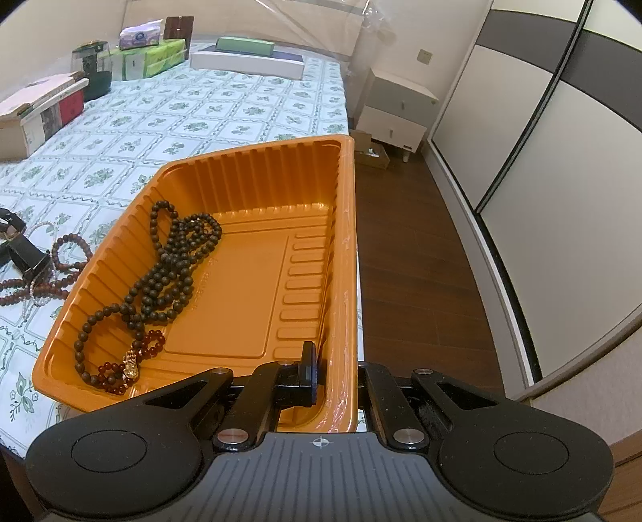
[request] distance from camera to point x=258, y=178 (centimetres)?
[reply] Depth: 29 cm.
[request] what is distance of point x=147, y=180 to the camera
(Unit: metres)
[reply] Close to 0.34 m.
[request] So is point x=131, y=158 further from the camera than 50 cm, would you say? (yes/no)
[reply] no
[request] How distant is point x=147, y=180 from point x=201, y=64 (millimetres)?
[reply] Somewhere around 645 mm.
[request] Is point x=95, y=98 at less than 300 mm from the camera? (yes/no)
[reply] no
